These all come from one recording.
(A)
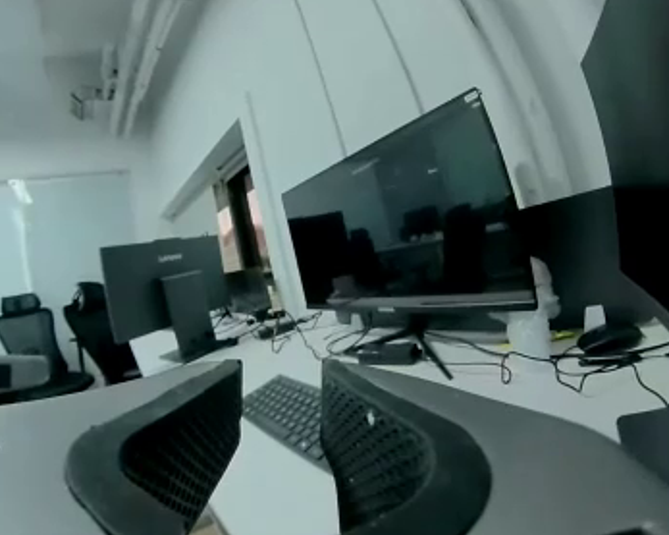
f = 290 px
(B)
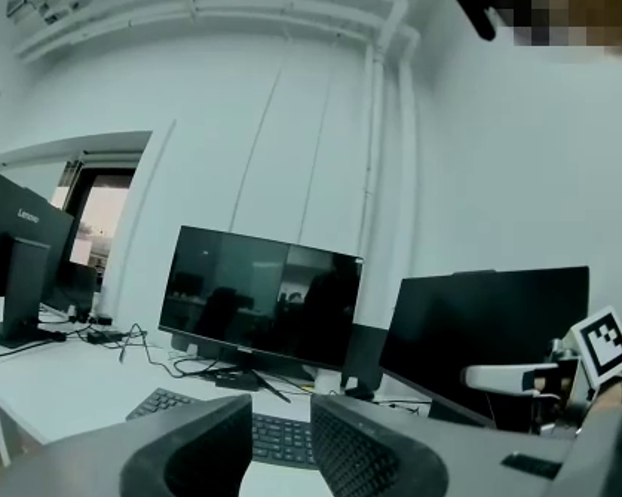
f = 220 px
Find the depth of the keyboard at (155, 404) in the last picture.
around 0.310 metres
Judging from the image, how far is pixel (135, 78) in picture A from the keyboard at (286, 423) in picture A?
around 2.844 metres
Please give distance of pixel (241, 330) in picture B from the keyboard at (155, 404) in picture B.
around 0.336 metres
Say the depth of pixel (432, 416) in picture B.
around 0.488 metres
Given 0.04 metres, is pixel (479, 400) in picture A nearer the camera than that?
no
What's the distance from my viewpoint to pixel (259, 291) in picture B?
around 0.661 metres
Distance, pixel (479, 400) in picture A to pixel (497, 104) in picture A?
around 0.620 metres
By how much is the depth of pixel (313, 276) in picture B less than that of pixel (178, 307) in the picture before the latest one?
0.236 metres
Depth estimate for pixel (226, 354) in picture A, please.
around 0.925 metres
